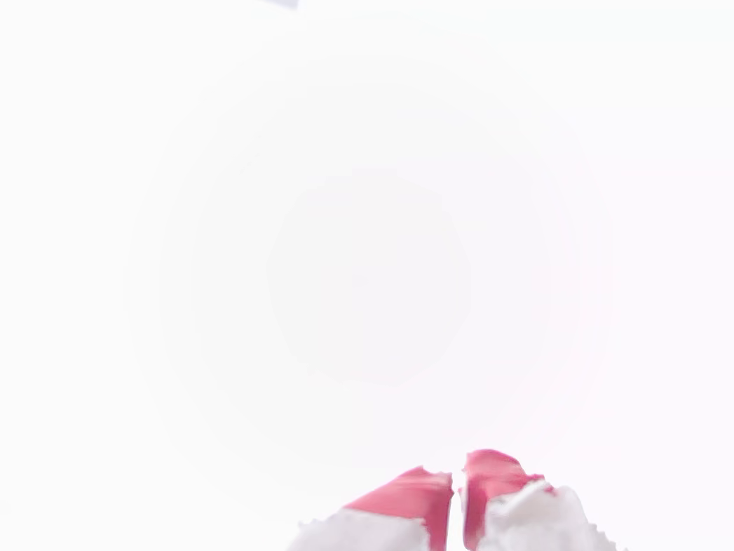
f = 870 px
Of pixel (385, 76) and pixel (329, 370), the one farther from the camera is pixel (329, 370).
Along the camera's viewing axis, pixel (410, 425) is 0.38 meters out.
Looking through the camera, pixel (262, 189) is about 0.35 meters away.
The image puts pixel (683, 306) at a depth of 0.34 meters.
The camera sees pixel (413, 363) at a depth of 0.37 meters.
